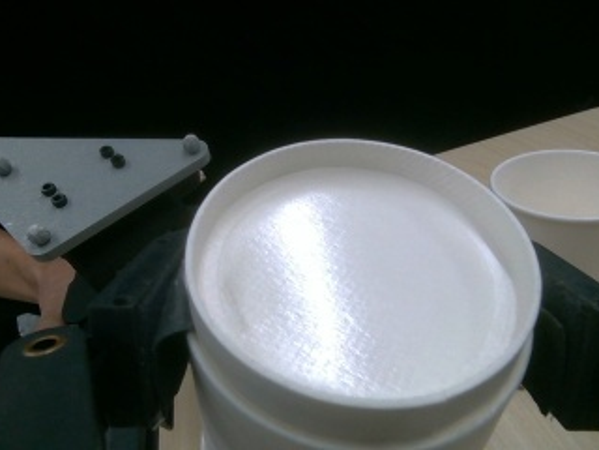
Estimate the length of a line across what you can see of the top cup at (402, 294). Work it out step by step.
Actual span ≈ 6.0 cm
Edges: (189, 294), (540, 294)
Span in the image = 540 - 189 = 351 px
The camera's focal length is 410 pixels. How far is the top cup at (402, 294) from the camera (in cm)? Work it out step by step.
Depth = focal length × actual span / span in the image = 410 × 6.0 / 351 = 7.0 cm
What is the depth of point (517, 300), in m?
0.073
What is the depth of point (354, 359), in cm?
6.7
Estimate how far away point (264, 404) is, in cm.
6.1
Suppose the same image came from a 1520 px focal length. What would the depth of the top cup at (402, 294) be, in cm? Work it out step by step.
Depth = focal length × actual span / span in the image = 1520 × 6.0 / 351 = 26.0 cm
